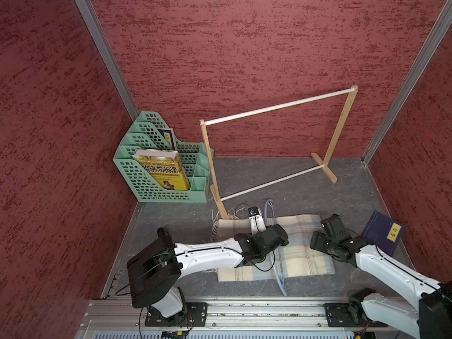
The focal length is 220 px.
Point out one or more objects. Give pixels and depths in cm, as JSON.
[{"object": "dark book in organizer", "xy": [169, 133], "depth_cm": 110.2}, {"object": "green plastic file organizer", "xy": [158, 167], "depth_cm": 90.1}]
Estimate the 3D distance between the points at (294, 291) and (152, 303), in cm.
52.2
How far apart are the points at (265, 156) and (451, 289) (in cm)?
93.9
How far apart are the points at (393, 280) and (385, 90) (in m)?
0.812
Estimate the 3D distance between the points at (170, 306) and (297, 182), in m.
0.776
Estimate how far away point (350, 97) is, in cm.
86.7
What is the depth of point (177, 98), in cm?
99.4
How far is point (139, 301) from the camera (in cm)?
42.7
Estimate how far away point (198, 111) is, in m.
1.041
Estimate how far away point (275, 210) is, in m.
1.027
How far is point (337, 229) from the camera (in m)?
0.685
